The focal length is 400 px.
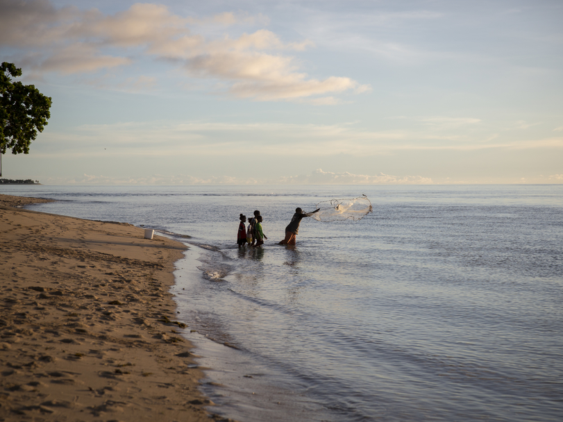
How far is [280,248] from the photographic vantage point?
22.8 meters

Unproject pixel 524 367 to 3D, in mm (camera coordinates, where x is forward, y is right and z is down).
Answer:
(7170, 4395, 2834)

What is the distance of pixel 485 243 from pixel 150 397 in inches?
1023

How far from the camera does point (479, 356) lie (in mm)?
7615

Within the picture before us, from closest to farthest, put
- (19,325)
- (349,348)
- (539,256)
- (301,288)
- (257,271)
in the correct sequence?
(19,325), (349,348), (301,288), (257,271), (539,256)

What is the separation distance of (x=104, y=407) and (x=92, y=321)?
332cm

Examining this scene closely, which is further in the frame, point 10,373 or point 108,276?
point 108,276

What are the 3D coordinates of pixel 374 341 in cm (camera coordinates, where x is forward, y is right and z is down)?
(831, 193, 270)

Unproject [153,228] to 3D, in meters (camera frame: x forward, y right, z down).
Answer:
(33.70, -10.52, 1.41)

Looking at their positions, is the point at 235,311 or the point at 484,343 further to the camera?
the point at 235,311

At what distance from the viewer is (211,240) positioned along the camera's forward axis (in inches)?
1039

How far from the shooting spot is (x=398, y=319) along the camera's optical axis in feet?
32.3

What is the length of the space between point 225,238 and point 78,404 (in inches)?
907

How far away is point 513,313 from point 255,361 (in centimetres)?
757

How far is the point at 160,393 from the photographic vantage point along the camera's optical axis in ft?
17.0

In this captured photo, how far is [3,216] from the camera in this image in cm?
2132

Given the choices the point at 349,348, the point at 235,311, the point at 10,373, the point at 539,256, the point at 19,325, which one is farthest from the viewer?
the point at 539,256

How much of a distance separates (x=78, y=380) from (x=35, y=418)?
37.6 inches

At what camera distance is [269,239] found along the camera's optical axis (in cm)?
2770

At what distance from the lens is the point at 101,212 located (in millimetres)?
52075

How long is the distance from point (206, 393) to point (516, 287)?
40.5 ft

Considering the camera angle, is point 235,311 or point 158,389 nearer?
point 158,389

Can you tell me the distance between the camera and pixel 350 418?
529 cm
